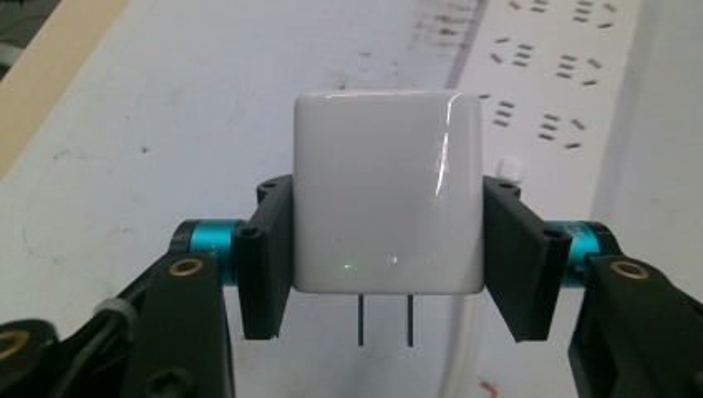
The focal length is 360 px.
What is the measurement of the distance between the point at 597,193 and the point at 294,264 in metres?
0.201

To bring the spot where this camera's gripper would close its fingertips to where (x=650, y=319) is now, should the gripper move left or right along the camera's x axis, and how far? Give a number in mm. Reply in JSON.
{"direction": "right", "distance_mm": 39}

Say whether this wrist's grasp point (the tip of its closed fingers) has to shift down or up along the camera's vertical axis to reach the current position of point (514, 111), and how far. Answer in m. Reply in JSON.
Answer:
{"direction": "up", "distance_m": 0.057}

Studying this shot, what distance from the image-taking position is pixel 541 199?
18.7 cm

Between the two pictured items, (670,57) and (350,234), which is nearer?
(350,234)

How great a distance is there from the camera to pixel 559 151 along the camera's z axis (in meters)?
0.194

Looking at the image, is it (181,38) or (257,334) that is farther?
(181,38)

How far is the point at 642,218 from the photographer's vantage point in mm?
205

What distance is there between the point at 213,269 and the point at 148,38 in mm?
290

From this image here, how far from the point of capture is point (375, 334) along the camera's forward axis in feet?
0.659

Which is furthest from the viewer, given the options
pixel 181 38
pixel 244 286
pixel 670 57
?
pixel 181 38

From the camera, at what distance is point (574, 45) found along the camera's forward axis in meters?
0.213

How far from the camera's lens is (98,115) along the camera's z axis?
26.7 centimetres

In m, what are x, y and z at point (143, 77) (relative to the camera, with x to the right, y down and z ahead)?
(-0.160, -0.094, 0.274)

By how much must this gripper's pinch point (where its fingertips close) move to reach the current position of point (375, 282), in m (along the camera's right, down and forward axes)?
(-0.004, 0.014, -0.023)

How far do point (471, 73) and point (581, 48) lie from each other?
0.217 feet

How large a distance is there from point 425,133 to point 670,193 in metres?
0.205

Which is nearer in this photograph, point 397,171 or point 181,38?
point 397,171

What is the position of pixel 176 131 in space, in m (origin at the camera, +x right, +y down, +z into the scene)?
(-0.125, -0.048, 0.256)

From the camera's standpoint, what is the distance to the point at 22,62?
11.49 inches

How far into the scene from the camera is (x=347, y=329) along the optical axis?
203mm

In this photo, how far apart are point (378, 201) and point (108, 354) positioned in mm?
63

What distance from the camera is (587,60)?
0.209m

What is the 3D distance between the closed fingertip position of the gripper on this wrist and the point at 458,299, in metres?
0.113

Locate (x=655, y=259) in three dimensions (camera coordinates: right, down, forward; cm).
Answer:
(16.9, 3.3, 19.8)

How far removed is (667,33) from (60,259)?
0.429m

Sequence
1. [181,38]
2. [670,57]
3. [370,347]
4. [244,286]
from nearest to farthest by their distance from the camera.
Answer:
[244,286]
[370,347]
[670,57]
[181,38]
